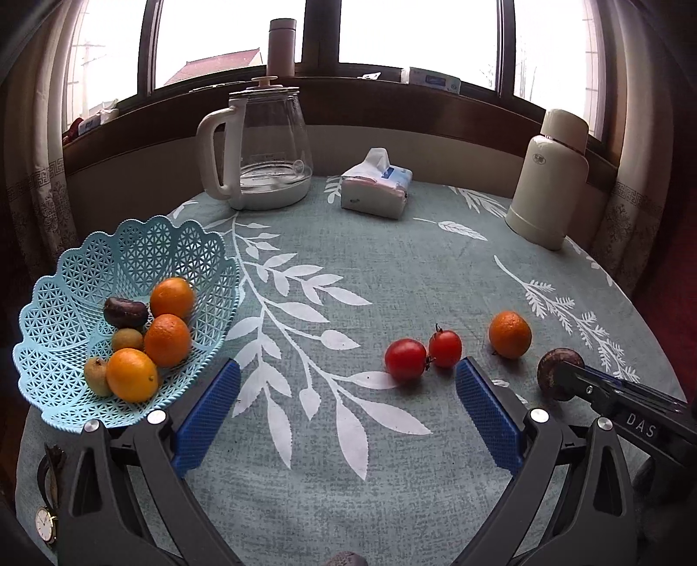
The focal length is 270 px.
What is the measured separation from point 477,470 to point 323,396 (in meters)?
0.114

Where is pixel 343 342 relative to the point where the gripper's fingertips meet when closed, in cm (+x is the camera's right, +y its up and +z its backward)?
(-0.2, -0.9, -7.2)

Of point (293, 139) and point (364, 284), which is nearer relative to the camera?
point (364, 284)

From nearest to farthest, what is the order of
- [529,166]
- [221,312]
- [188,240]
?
1. [221,312]
2. [188,240]
3. [529,166]

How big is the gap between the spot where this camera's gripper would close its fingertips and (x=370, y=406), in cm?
5.7

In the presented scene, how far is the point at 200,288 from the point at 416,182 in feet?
1.518

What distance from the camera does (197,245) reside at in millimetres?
219

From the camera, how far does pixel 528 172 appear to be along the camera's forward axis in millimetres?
351

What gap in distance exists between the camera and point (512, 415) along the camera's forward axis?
0.219 ft

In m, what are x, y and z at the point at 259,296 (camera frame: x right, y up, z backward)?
(-0.079, -0.010, -0.236)

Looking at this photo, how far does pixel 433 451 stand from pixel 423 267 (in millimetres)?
192

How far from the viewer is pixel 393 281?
262 millimetres

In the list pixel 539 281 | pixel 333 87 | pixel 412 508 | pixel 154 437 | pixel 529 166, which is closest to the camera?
pixel 154 437

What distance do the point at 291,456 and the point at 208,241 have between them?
184 mm

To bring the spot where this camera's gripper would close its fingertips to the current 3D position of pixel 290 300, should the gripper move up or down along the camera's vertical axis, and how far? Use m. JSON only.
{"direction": "up", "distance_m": 0.022}

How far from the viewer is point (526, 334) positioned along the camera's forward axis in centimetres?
17.6

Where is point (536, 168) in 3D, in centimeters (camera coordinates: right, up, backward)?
(31.4, 19.4, -33.0)

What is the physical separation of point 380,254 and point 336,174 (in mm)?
364

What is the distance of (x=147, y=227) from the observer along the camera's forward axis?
21.3 centimetres

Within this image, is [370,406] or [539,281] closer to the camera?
[370,406]

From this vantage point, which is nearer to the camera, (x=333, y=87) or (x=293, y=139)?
(x=293, y=139)

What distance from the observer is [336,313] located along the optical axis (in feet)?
0.740

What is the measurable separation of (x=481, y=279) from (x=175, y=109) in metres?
0.720

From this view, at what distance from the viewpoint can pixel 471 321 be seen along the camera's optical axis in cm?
22.8

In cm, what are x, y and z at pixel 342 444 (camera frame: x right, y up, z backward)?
(-0.2, -9.5, -14.0)

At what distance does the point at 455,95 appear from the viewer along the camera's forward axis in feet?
1.531

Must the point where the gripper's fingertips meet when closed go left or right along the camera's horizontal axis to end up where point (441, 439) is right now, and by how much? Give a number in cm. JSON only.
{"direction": "right", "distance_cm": 6.1}
